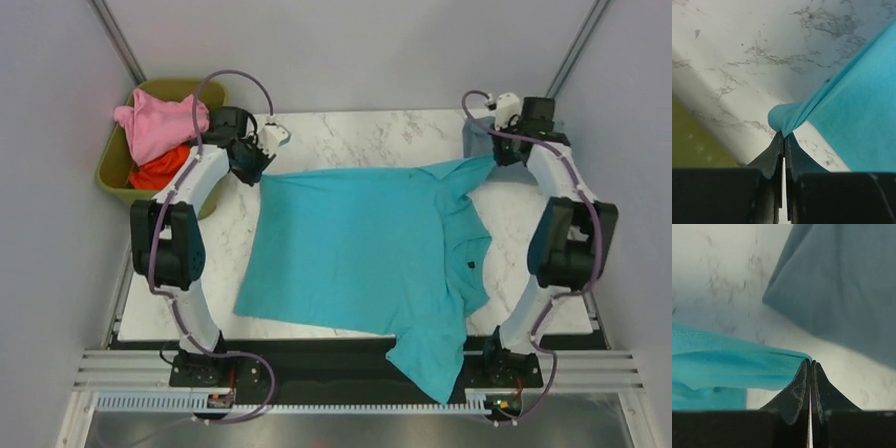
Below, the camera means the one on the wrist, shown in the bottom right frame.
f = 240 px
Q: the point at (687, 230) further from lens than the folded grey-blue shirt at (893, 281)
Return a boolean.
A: True
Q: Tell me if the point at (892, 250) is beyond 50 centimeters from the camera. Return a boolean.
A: False
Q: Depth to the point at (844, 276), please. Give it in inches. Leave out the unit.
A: 9.0
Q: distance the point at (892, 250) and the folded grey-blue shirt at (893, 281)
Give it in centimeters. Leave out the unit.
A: 2.9
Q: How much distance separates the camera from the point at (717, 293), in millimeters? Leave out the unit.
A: 260
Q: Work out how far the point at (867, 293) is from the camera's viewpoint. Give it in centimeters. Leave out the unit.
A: 22.3
